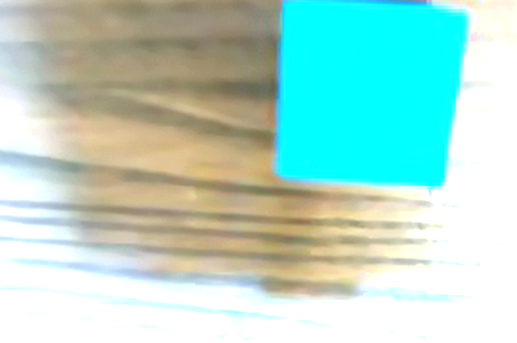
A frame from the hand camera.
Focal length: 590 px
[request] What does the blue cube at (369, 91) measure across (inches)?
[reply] 0.9 inches
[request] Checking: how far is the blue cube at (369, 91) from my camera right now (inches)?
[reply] 3.1 inches
